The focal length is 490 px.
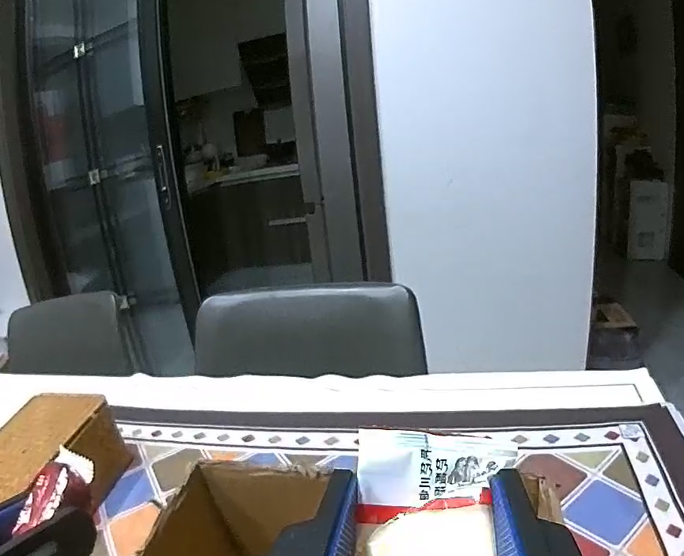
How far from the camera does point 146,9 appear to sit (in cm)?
138.4

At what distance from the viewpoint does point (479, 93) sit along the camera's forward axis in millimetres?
1188

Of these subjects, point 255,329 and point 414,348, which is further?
point 255,329

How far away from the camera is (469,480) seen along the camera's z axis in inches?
4.31

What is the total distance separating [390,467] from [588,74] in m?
1.30

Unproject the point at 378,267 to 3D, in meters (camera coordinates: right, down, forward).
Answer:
(0.106, -0.031, 1.420)

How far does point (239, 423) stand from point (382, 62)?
39.51 inches

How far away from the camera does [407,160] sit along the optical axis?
129.5 cm

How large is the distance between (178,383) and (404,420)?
0.38m

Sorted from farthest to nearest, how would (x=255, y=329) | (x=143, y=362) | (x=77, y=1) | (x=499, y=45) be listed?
(x=143, y=362), (x=77, y=1), (x=499, y=45), (x=255, y=329)

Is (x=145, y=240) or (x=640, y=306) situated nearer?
(x=145, y=240)

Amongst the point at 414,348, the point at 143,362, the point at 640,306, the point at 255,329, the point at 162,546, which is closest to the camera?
the point at 162,546

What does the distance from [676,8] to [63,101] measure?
11.181 feet

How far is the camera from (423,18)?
115.2 centimetres

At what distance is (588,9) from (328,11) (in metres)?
0.74

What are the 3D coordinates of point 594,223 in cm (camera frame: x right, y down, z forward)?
(68.9, -16.9, 122.1)

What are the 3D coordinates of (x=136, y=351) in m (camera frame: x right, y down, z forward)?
(-0.845, 0.267, 1.855)

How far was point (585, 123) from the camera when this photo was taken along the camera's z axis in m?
1.14

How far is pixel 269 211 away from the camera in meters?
3.51

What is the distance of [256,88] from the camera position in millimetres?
3568

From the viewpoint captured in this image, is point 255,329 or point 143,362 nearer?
point 255,329

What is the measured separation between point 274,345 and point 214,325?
0.11 m

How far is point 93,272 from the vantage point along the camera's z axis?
182.2 centimetres
